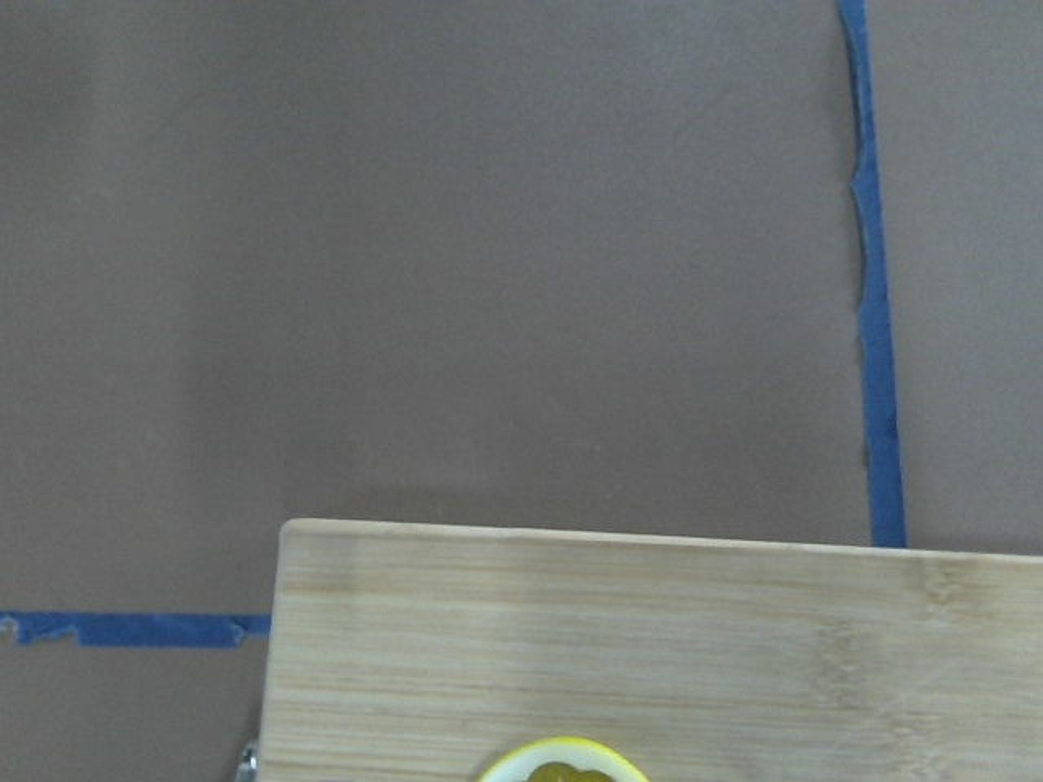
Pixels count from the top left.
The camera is 0.236 m above the table.
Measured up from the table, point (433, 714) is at 0.019 m.
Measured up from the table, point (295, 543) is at 0.019 m.
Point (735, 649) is 0.019 m above the table.
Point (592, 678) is 0.019 m above the table.
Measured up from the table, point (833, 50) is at 0.000 m.
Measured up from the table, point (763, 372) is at 0.000 m.
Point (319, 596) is 0.019 m above the table.
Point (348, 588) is 0.019 m above the table.
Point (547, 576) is 0.019 m above the table.
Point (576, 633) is 0.019 m above the table.
